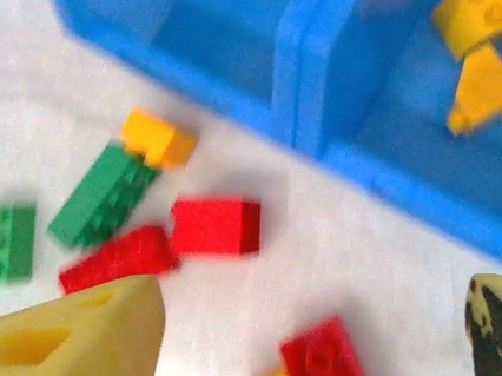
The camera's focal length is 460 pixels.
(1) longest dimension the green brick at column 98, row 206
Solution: 0.062 metres
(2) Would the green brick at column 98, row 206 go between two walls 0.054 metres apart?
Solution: yes
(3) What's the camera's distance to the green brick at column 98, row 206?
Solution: 0.260 metres
